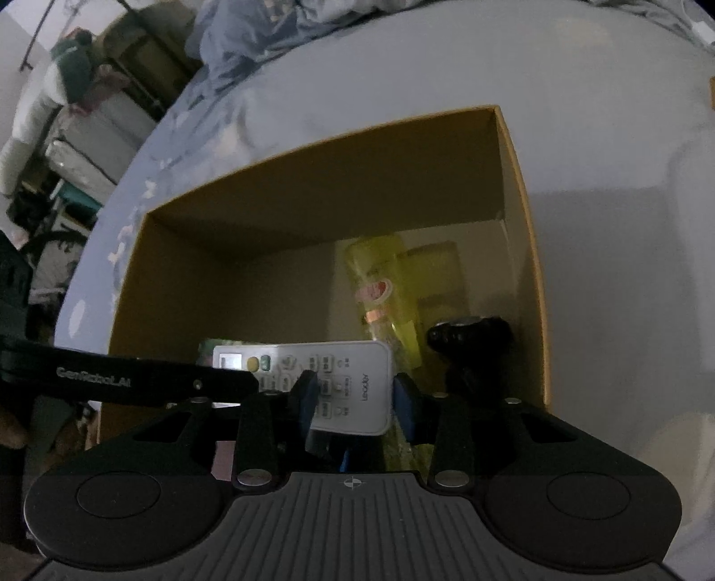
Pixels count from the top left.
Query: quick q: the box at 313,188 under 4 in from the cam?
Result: Nope
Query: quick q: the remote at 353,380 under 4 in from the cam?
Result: Nope
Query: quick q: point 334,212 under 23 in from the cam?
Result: Yep
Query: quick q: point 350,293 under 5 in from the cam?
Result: Nope
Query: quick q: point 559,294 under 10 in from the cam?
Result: Yep
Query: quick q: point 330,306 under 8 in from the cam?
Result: Nope
